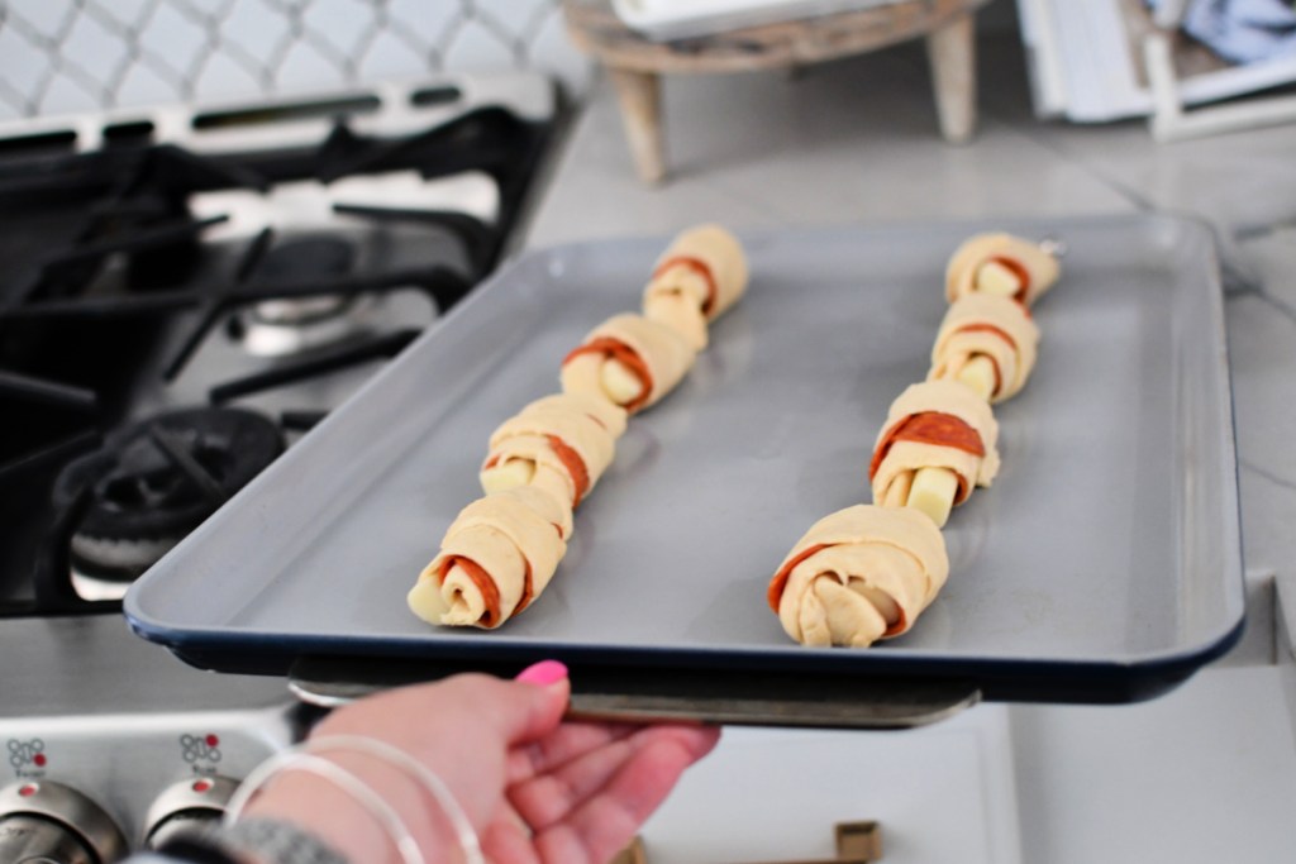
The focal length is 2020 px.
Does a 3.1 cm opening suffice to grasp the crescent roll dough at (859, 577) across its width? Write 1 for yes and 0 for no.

0

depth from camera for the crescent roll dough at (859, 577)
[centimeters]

Estimated at 61.3 cm.

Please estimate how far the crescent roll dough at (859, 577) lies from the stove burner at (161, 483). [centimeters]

approx 28.7 cm

